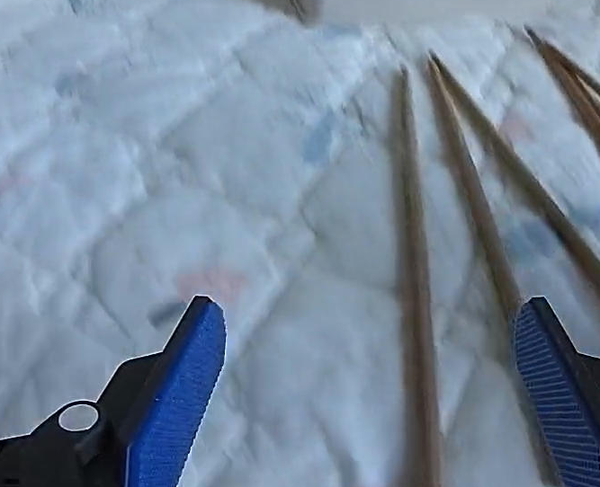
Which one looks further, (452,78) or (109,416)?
(452,78)

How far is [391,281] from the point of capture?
209mm

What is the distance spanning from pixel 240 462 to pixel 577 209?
18.3 cm

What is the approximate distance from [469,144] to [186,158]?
0.446ft

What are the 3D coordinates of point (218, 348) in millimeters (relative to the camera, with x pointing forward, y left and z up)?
(118, 18, -23)

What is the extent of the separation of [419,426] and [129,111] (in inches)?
7.97

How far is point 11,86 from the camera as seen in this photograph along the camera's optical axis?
282 mm

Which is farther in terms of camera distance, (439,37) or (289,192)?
(439,37)

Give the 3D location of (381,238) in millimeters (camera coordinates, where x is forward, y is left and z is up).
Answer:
(222, -33, 2)

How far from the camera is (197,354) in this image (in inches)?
4.11

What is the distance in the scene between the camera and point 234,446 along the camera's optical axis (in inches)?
6.56

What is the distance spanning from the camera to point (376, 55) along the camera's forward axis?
1.020 ft

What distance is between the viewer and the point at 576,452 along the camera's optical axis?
7.5cm

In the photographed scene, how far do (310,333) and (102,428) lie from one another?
0.400 feet

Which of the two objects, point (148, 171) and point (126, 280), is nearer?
point (126, 280)

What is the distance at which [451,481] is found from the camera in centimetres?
15.9

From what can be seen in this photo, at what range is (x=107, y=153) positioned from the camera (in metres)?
0.25
